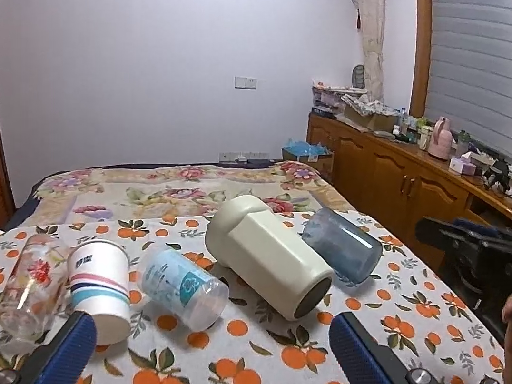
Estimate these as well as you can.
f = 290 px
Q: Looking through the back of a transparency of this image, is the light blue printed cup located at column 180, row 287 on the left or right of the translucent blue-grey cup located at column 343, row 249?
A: right
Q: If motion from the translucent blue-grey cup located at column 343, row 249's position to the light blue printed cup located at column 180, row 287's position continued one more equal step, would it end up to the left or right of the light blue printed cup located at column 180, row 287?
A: left
